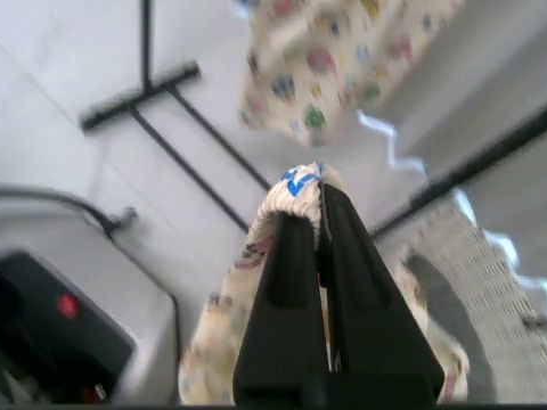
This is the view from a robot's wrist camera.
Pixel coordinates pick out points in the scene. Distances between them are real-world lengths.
distance from the spot at pixel (72, 316) to the spot at pixel (105, 74) is roughly 750mm
Going straight from the spot at pixel (279, 144) to the spot at pixel (117, 244) covers 562mm.
Out of the spot at pixel (117, 244) and the spot at pixel (279, 144), the one further from the camera is the spot at pixel (279, 144).
The spot at pixel (105, 74) lies at roughly 1067mm from the camera.
